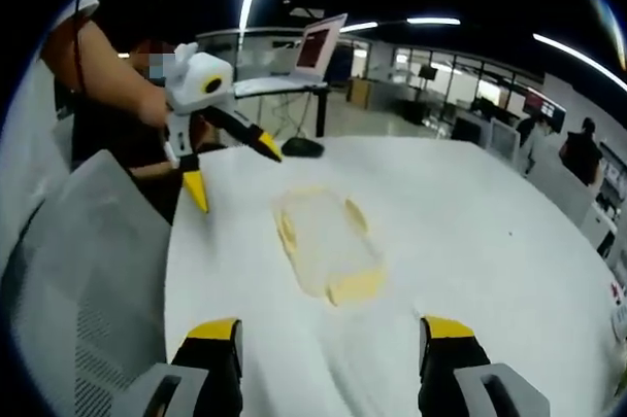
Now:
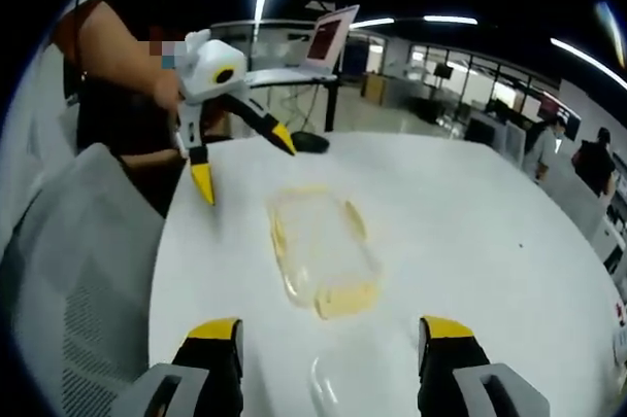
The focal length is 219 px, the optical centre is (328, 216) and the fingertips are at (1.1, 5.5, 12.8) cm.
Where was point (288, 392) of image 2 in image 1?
[302, 379]
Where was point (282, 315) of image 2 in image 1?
[294, 305]
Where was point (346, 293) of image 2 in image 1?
[354, 283]
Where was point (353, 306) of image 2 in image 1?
[360, 294]
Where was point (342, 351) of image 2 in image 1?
[354, 334]
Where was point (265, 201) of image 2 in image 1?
[269, 202]
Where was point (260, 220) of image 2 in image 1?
[266, 220]
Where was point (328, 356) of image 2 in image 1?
[341, 340]
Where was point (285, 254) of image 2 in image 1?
[295, 250]
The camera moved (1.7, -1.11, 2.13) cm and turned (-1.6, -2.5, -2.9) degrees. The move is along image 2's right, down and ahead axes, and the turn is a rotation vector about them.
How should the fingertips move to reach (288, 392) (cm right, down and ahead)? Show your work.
Same point in image 1: (302, 379)
Lens distortion: too large to triangulate
Depth by eye ≈ 13.8 cm
Right of the camera ≈ -3.4 cm
Down from the camera ≈ 14.9 cm
From the fingertips = (right, down, depth) - fingertips = (-3.4, 14.9, 13.8) - (1.1, 5.5, 12.8) = (-4.5, 9.4, 1.0) cm
Between the fingers? no
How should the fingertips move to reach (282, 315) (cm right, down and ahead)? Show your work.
Same point in image 1: (294, 305)
Lens distortion: too large to triangulate
Depth by eye ≈ 19.5 cm
Right of the camera ≈ -4.6 cm
Down from the camera ≈ 9.7 cm
From the fingertips = (right, down, depth) - fingertips = (-4.6, 9.7, 19.5) - (1.1, 5.5, 12.8) = (-5.7, 4.2, 6.7) cm
Between the fingers? no
